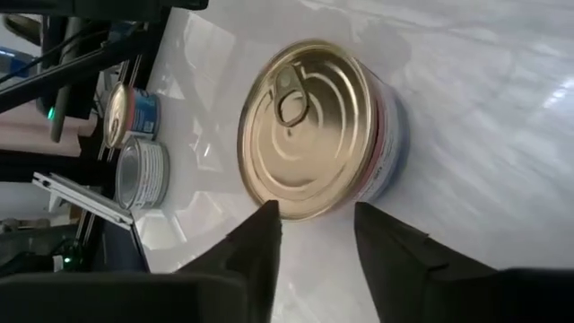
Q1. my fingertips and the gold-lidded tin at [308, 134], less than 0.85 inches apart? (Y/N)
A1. N

